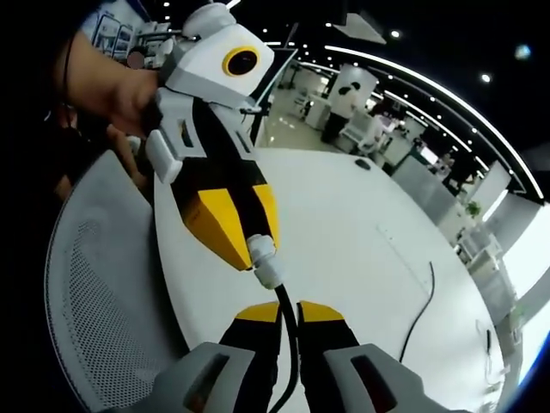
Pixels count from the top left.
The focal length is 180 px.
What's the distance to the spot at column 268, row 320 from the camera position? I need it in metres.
0.078m.
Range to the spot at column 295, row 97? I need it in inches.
167.8in.
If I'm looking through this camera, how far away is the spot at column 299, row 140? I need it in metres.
3.036m.
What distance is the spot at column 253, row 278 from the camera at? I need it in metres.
0.293m.
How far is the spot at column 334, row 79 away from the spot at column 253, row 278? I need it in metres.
6.080m.
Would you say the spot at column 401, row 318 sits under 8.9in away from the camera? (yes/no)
No.
